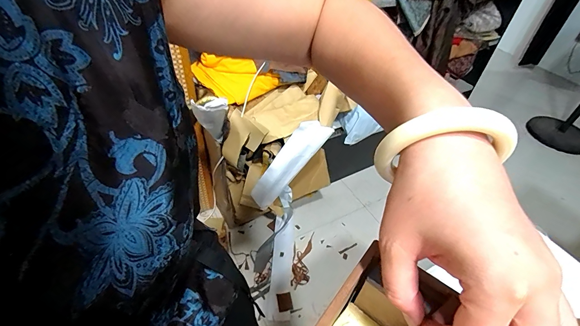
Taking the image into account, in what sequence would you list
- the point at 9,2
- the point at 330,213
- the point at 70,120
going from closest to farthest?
1. the point at 9,2
2. the point at 70,120
3. the point at 330,213

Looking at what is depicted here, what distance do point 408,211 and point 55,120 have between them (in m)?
0.193

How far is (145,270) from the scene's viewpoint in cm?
21.8

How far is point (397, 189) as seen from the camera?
16.9 centimetres

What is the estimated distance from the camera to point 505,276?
0.423ft

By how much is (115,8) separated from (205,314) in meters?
0.369

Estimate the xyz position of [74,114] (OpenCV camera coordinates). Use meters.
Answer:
(-0.118, -0.027, 0.165)

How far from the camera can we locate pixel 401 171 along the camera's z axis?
0.172 meters

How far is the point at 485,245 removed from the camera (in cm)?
13.6

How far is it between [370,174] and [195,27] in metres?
1.340

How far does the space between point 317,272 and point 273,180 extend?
0.427 meters

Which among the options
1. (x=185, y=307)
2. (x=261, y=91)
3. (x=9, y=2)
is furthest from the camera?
(x=261, y=91)

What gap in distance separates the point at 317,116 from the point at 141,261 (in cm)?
76.8

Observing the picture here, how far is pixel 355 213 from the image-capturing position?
1.331 meters

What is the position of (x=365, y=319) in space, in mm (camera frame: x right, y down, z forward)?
(58, 121, 233)

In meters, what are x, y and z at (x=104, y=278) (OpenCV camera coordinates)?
(-0.125, 0.078, 0.203)

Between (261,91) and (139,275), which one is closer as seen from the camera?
(139,275)

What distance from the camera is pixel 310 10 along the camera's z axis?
280 mm

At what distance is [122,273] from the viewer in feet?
0.689

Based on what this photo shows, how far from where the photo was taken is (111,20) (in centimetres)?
17.5

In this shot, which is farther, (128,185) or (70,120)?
(128,185)

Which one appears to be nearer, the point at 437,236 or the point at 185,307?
the point at 437,236

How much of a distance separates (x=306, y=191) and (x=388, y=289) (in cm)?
96.1
